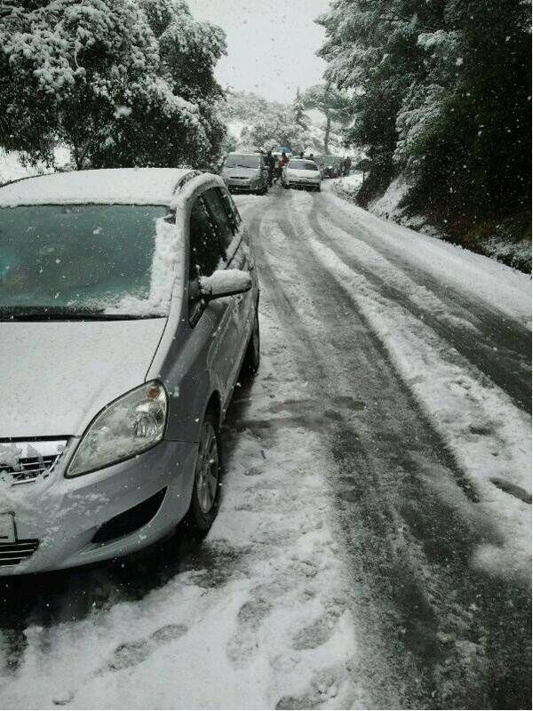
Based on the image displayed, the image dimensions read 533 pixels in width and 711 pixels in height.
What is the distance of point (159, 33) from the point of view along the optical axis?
23.3 meters

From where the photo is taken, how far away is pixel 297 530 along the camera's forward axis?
2.95m

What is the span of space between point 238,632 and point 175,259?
197 centimetres

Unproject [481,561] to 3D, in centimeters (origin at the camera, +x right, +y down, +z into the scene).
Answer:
(108, 104, 276)

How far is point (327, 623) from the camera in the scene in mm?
2398

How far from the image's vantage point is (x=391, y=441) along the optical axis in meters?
3.86

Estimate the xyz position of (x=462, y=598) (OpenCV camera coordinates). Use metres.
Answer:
(0.91, 1.13, 2.54)

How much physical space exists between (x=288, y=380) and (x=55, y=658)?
3.00 metres

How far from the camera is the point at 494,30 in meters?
11.4

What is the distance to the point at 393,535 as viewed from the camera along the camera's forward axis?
9.66ft

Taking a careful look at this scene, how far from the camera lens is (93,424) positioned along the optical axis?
2301 mm

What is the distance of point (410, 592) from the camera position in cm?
257

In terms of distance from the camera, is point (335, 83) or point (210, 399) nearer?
point (210, 399)

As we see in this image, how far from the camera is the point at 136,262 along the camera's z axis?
3.21 metres

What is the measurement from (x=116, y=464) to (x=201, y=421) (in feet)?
1.76

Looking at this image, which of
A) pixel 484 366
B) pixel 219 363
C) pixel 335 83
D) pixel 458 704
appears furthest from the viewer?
pixel 335 83

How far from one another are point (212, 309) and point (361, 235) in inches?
373

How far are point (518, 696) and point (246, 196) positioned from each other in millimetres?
22148

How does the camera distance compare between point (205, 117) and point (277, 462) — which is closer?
point (277, 462)

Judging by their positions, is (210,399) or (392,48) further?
(392,48)

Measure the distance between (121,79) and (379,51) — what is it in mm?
9216

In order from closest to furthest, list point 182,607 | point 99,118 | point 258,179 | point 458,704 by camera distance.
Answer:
1. point 458,704
2. point 182,607
3. point 99,118
4. point 258,179

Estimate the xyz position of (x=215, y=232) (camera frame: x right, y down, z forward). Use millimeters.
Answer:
(-380, -916, 4066)
